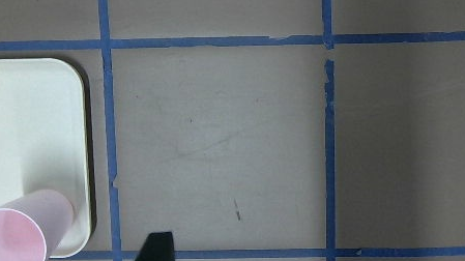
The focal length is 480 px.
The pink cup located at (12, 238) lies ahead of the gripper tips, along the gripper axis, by 30cm.
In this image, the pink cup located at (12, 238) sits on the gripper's left.
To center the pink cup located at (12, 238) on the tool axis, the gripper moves 28cm left and 15cm down.
